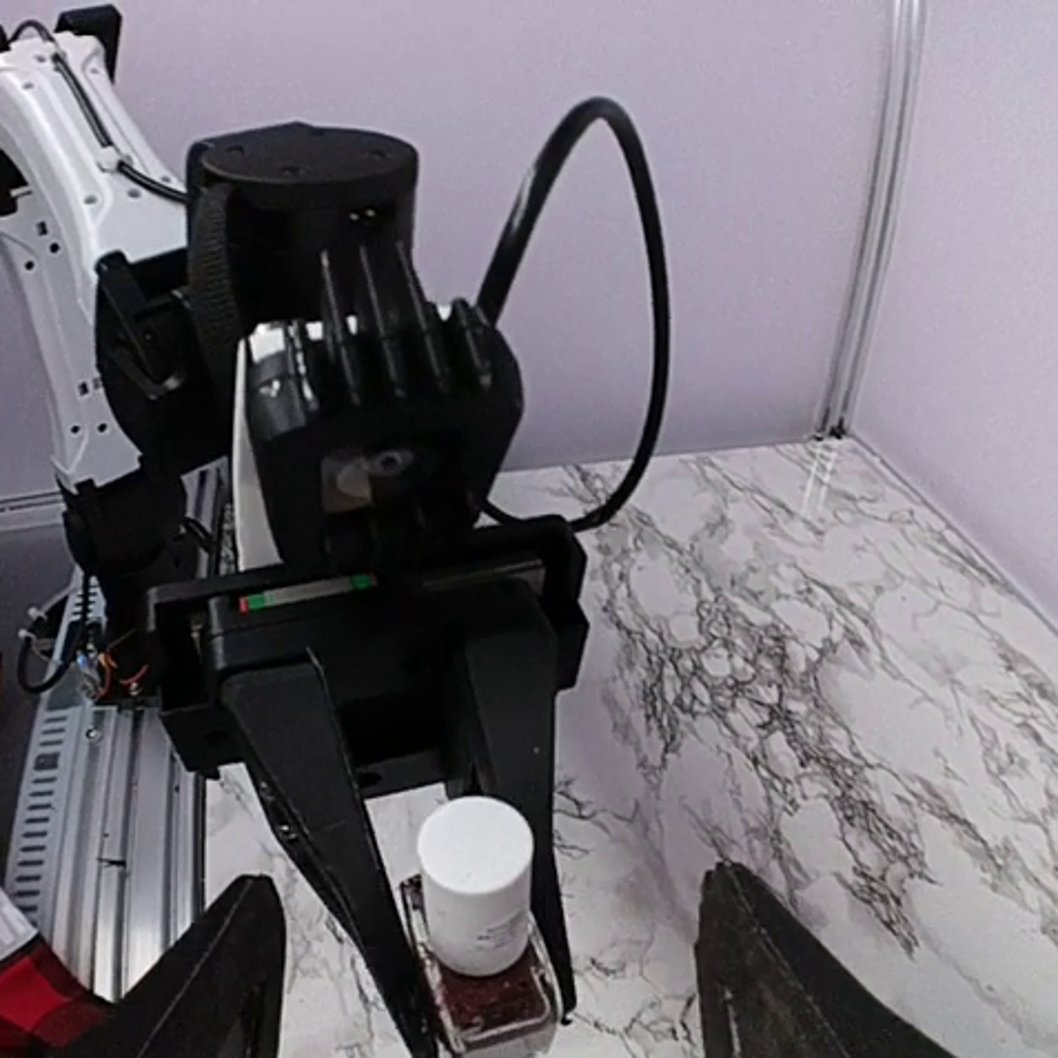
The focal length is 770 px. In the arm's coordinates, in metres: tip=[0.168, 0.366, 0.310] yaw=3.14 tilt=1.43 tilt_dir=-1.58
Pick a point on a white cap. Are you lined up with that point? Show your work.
White cap: pixel (473, 843)
Where the gripper would land if it went straight down: (490, 913)
Gap right in the image ~ -0.003 m
Gap up in the image ~ 0.007 m
Image right, in the arm's axes = (cos(yaw), sin(yaw)) = (cos(3.14), sin(3.14)) = (-1.000, 0.002)
Image up, in the arm's axes = (-sin(yaw), cos(yaw)) = (-0.002, -1.000)
Move = gap right * image right + gap up * image up = -0.003 * (-1.000, 0.002) + 0.007 * (-0.002, -1.000) = (0.003, -0.007) m
New position = tip + move = (0.168, 0.366) + (0.003, -0.007) = (0.171, 0.359) m
Distance to move = sqrt(0.003**2 + (-0.007)**2) = 0.008 m
Lined up (within 0.02 m)? 0.008 < 0.02, so yes
